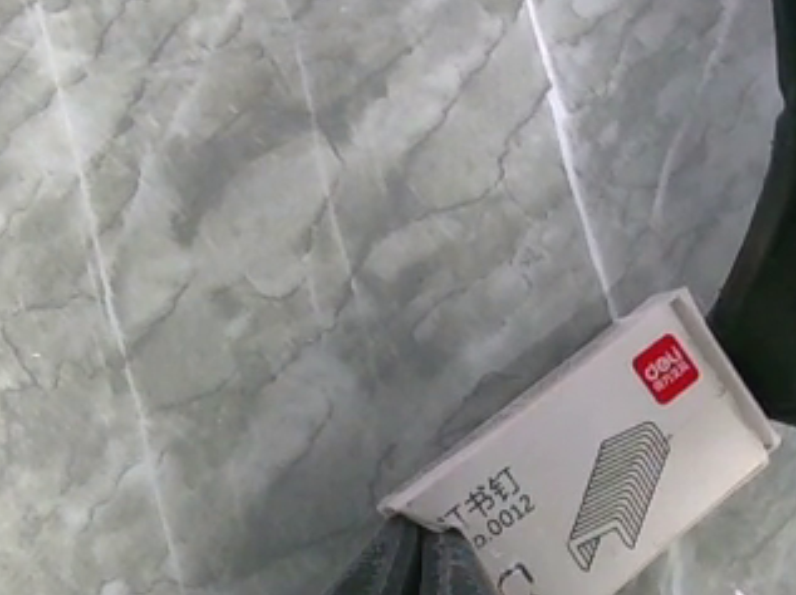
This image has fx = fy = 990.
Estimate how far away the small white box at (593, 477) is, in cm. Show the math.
True size: about 3.2 cm
Opposite edges: (529, 393), (655, 559)
Size in pixels = sqrt((655 - 529)^2 + (559 - 393)^2) = 208 px
Depth = focal length * true size / size in pixels = 990 * 3.2 / 208 = 15.2 cm
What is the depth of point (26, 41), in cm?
13.8
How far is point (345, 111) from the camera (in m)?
0.152
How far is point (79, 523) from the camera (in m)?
0.140
